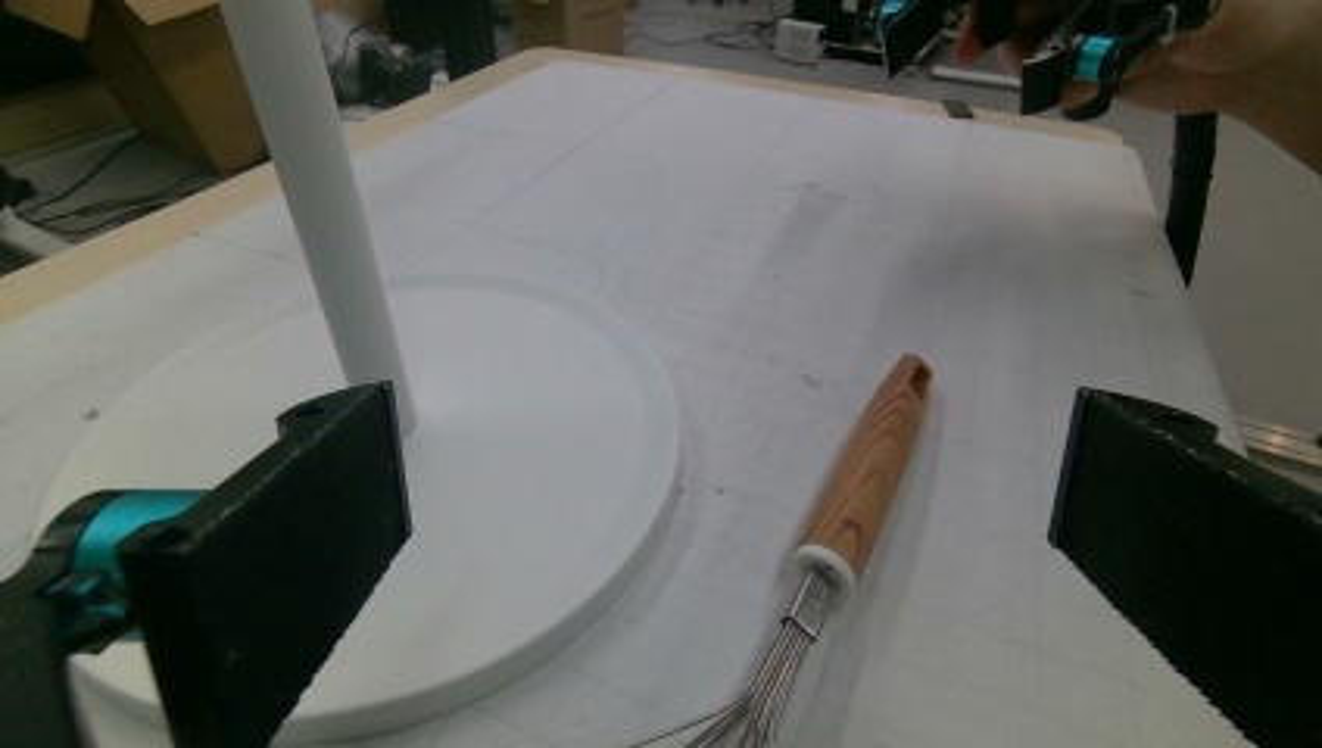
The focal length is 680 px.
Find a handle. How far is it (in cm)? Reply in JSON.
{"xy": [846, 522], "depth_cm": 19.9}
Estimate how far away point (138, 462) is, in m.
0.222
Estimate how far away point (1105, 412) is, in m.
0.083
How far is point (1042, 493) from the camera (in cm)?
24.0
